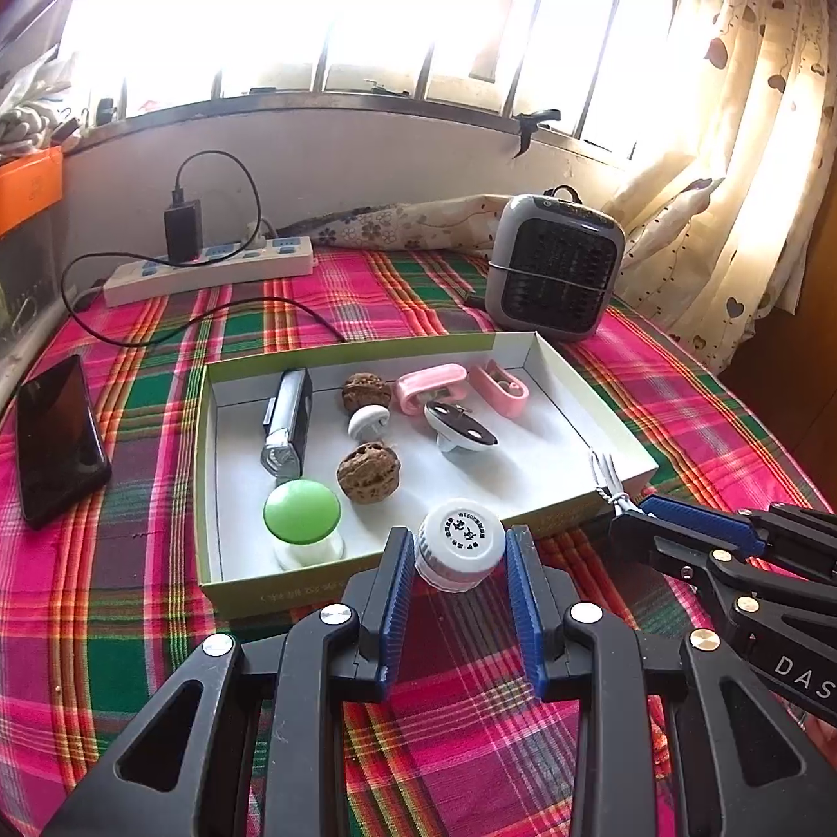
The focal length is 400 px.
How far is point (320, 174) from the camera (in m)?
0.419
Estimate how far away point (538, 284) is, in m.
0.331
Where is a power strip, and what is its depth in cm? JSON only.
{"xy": [210, 268], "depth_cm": 33.4}
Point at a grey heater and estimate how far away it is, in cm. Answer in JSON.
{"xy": [555, 268], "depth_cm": 32.2}
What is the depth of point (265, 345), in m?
0.280
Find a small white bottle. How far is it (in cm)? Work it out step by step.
Position in the image: (458, 528)
Endpoints: (430, 584), (484, 507)
Size in pixels = √((484 − 430)² + (584 − 507)²) = 94 px
Real size ≈ 3.0 cm
Distance = focal length × real size ÷ size in pixels = 400 × 3.0 ÷ 94 = 12.8 cm
